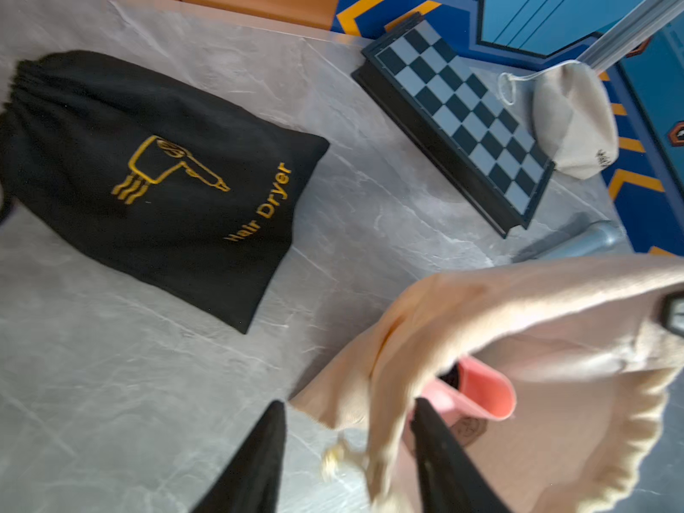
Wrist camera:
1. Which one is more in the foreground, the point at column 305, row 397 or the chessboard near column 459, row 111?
The point at column 305, row 397.
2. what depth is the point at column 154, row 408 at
23.6 centimeters.
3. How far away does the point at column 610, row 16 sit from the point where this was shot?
53.2 centimeters.
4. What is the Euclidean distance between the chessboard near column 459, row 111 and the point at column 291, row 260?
31.6 centimeters.
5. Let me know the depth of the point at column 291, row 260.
30.4 centimeters.
